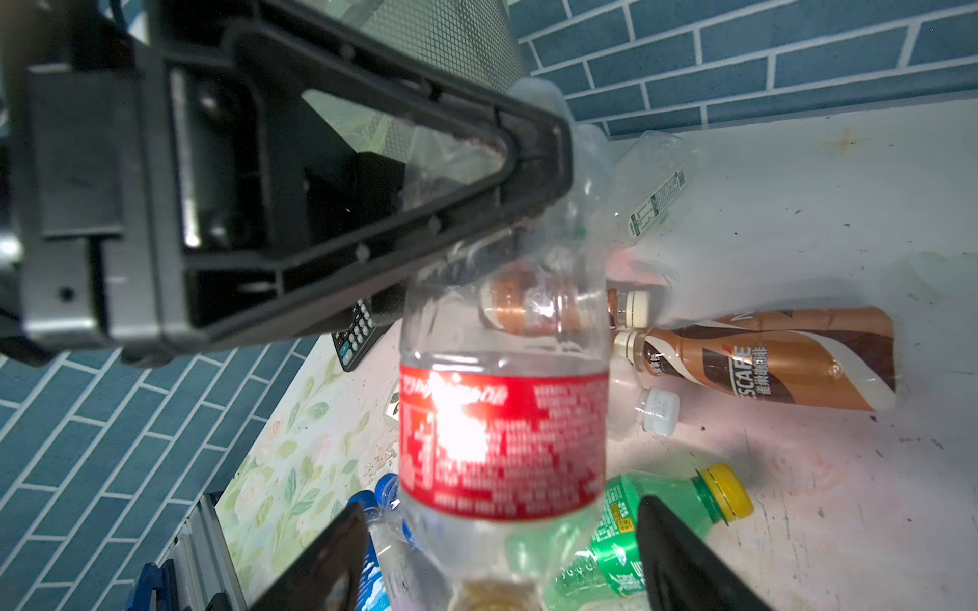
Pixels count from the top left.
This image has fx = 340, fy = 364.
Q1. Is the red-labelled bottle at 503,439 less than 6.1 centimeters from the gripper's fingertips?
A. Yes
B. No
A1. A

